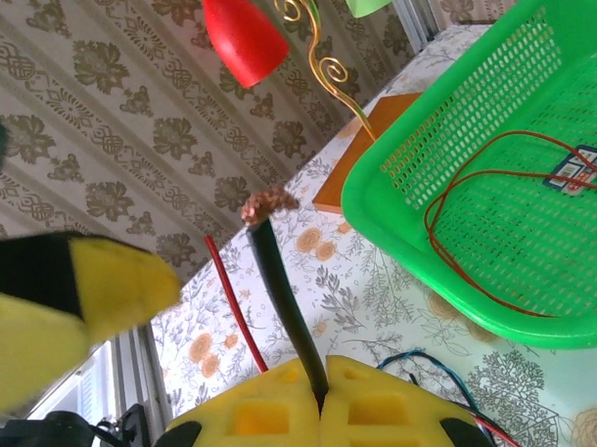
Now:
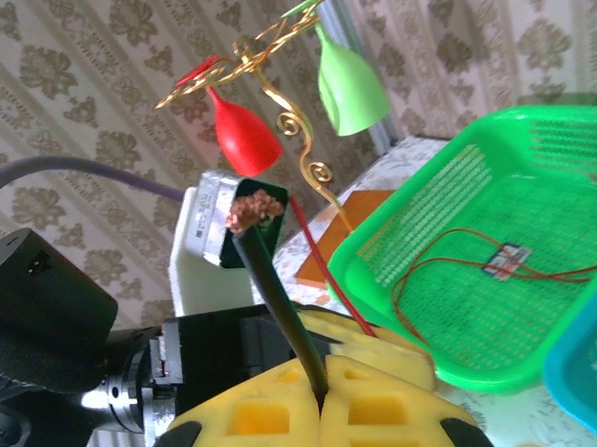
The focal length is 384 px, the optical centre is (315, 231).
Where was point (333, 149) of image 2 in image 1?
[357, 49]
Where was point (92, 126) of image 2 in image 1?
[64, 35]
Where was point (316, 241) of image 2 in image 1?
[338, 160]
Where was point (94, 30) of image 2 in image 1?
out of view
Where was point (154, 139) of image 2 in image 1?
[140, 48]
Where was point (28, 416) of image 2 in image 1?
moved
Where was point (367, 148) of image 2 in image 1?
[400, 45]
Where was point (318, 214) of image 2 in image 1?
[341, 130]
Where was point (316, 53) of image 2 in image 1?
out of view
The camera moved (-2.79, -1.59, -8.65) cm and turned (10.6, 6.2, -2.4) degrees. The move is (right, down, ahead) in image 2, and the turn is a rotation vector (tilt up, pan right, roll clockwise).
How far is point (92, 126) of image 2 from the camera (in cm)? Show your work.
Match in image 1: (64, 35)
Lens distortion: small
Without the rotation = (64, 35) rotated by (-10.6, -6.2, 2.4) degrees = (30, 96)
Disparity in x = 30 - 92 = -62 px
Pixels from centre = 30 - 315 = -285 px
Depth = (focal length * move right - pixels from centre * move ahead) / disparity = (384 * (-2.79) - (-285) * (-8.65)) / (-62) = (-1071.36 - 2465.25) / (-62) = -3536.61 / (-62) = 57.0 cm
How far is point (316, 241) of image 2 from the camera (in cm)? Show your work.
Match in image 1: (338, 160)
Lens distortion: small
Without the rotation = (338, 160) rotated by (-10.6, -6.2, 2.4) degrees = (298, 232)
Disparity in x = 298 - 316 = -18 px
Pixels from centre = 298 - 315 = -17 px
Depth = (focal length * move right - pixels from centre * move ahead) / disparity = (384 * (-2.79) - (-17) * (-8.65)) / (-18) = (-1071.36 - 147.05) / (-18) = -1218.41 / (-18) = 67.7 cm
